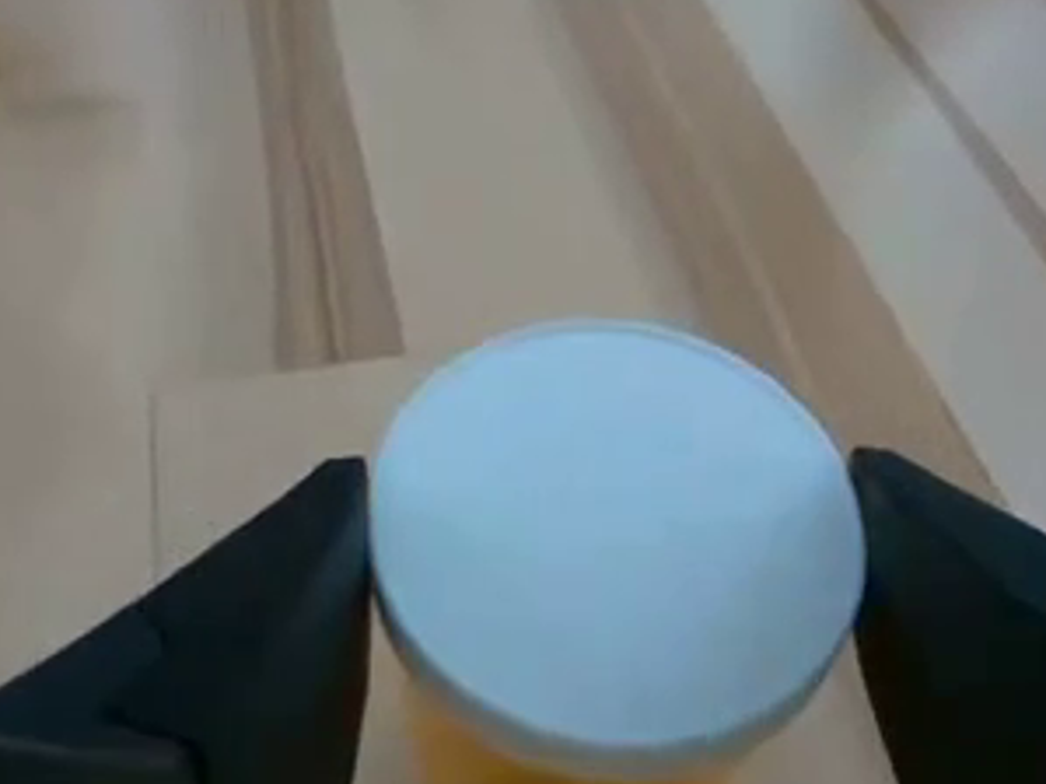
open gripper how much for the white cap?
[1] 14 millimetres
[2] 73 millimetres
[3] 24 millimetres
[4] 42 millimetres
[4] 42 millimetres
